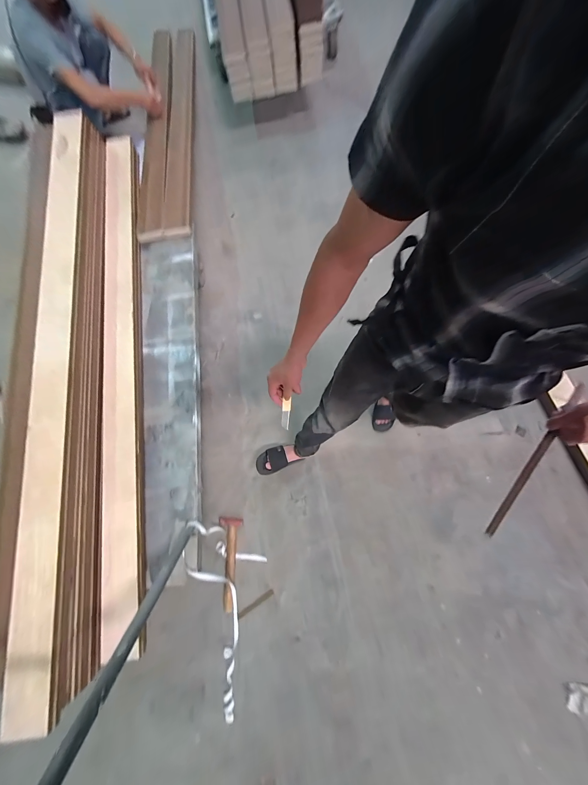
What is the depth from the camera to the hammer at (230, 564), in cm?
119.7
